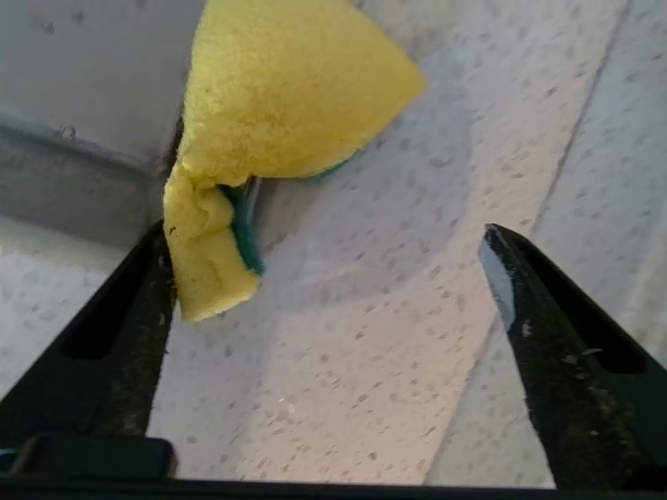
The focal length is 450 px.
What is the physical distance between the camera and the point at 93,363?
0.239 feet

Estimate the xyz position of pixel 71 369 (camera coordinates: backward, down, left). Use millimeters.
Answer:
(-71, 20, 43)

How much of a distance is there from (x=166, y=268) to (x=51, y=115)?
0.062 m

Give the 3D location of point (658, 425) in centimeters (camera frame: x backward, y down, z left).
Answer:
(-7.2, 2.7, -4.9)

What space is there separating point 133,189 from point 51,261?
3.1cm

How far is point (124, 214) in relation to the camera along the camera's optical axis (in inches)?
5.15

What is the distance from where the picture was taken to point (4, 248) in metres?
0.113

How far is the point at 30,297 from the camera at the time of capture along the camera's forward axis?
4.58 inches

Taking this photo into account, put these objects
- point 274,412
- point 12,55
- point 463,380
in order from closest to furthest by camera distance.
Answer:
point 12,55, point 274,412, point 463,380

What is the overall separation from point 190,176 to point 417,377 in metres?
0.113

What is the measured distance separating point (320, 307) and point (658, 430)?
0.095 m

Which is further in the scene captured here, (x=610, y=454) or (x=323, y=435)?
(x=323, y=435)

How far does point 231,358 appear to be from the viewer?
0.141m

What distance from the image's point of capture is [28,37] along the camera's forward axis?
0.114 metres

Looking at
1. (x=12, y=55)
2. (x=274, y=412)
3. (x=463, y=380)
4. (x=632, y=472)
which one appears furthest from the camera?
(x=463, y=380)

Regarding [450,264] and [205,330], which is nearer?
[205,330]

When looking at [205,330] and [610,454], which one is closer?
[610,454]

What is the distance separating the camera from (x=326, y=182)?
14.3 cm

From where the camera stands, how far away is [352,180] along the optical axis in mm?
146

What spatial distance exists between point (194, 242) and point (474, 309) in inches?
4.38

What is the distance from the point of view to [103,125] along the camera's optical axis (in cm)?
12.5

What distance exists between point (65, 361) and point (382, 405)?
0.119 m

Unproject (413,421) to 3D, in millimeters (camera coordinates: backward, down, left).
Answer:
(-172, 64, -30)
